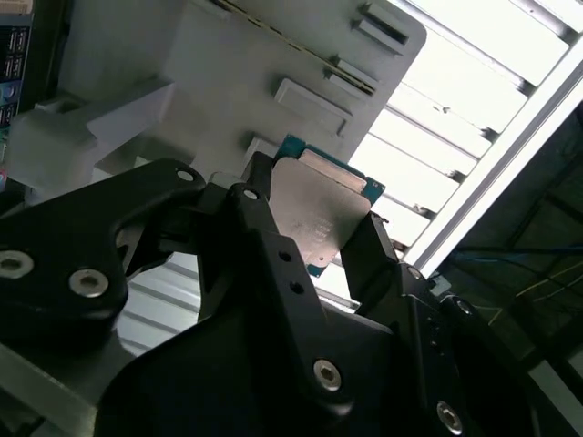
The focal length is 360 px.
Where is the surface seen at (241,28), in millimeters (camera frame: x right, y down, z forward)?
(-32, -127, 241)

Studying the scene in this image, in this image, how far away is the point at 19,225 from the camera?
64 mm

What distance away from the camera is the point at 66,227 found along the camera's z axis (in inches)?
2.70

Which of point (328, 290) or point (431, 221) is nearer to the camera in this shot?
point (431, 221)

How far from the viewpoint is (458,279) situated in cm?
129.1

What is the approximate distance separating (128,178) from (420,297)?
0.088 m

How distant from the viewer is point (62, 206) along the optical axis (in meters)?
0.073

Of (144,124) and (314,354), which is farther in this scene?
(144,124)

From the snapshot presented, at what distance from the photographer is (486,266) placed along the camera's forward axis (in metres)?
1.259

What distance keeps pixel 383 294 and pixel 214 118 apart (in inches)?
7.90

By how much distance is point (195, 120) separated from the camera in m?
0.269

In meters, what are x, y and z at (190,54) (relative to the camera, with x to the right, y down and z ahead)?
(-0.069, -0.113, 0.248)

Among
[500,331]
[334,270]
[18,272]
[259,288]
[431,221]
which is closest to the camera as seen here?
[18,272]

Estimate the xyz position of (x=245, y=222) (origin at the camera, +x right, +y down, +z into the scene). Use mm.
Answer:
(-12, 2, 94)

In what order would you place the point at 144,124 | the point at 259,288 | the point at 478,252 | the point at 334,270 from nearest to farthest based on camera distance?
the point at 259,288, the point at 144,124, the point at 334,270, the point at 478,252

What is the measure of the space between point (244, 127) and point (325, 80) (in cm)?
6.8

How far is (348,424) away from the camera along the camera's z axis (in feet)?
0.201

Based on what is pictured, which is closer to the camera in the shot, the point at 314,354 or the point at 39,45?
the point at 314,354

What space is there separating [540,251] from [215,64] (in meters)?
1.154

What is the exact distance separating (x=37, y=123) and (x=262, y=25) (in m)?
0.156

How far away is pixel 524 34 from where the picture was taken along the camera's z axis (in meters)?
0.247

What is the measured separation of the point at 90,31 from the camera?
243mm
